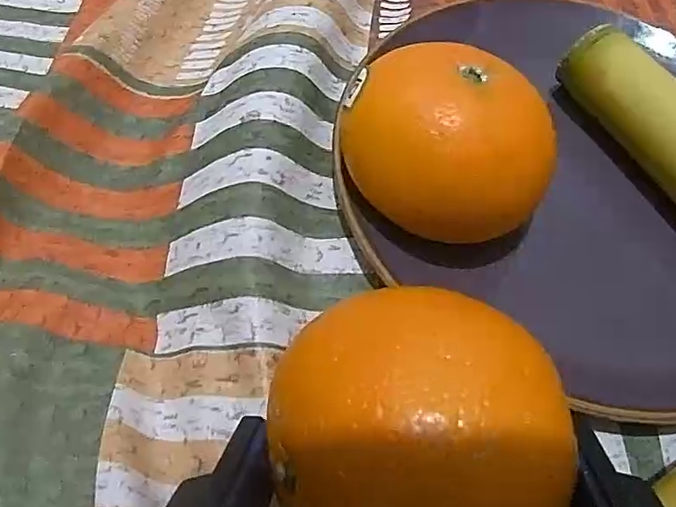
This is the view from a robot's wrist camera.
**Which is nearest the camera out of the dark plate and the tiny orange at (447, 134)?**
The tiny orange is the nearer one.

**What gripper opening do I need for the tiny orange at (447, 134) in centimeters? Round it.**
Best guess: 6cm.

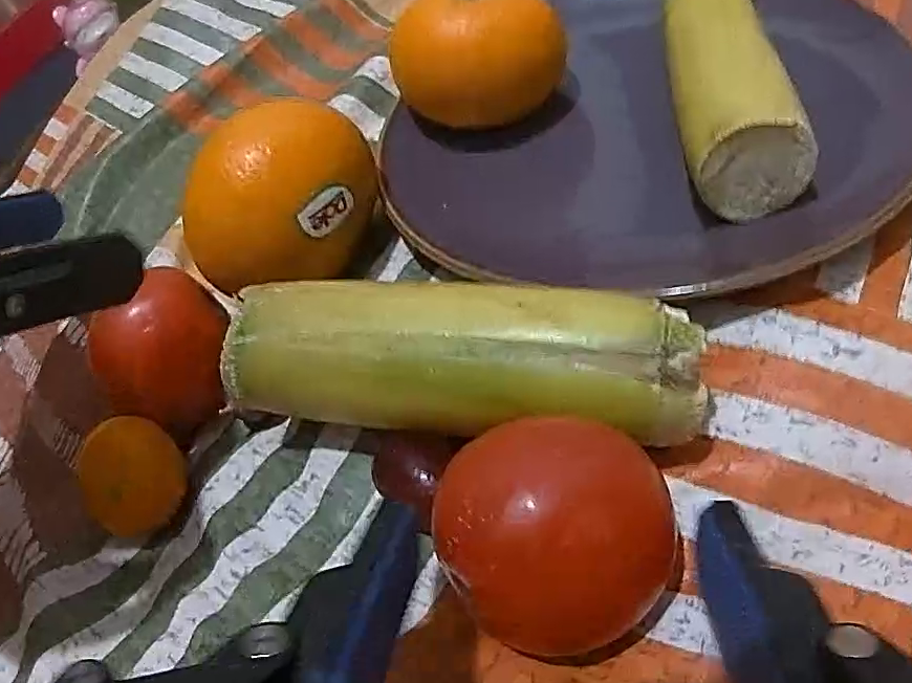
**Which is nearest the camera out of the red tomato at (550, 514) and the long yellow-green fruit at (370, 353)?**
The red tomato is the nearer one.

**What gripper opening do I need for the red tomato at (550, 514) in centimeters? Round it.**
Best guess: 4cm.

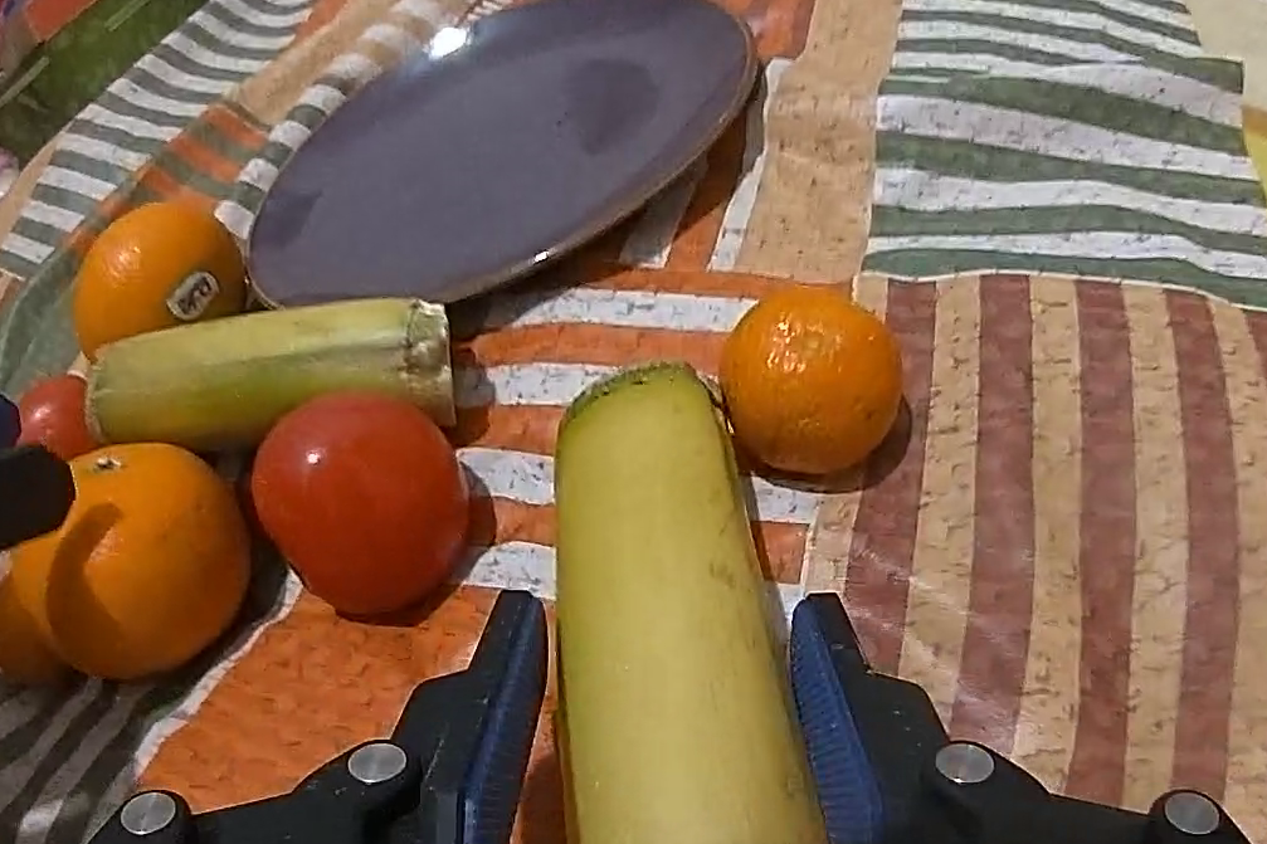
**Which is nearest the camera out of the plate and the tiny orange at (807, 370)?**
The tiny orange is the nearer one.

